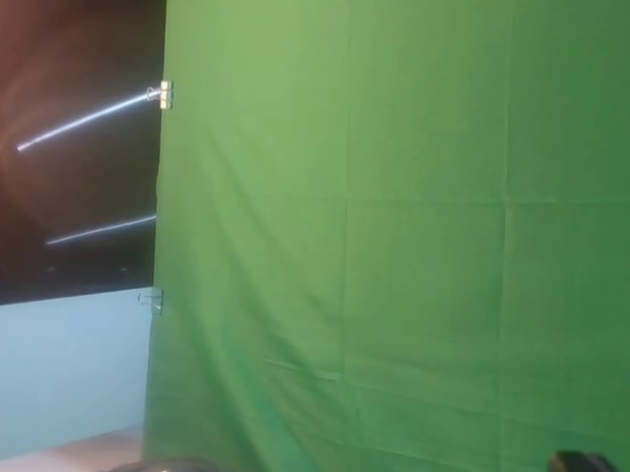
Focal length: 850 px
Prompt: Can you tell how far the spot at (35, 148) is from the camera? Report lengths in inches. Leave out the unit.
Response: 58.0

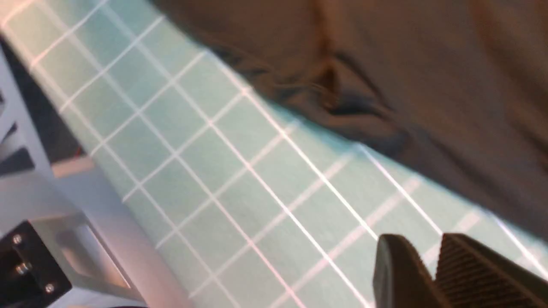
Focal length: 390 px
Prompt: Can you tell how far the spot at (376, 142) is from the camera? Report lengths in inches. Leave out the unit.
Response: 12.7

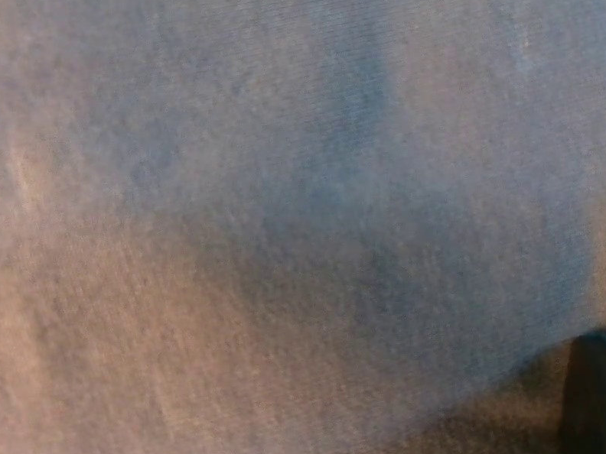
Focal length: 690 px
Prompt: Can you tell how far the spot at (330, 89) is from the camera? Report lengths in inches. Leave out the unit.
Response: 4.5

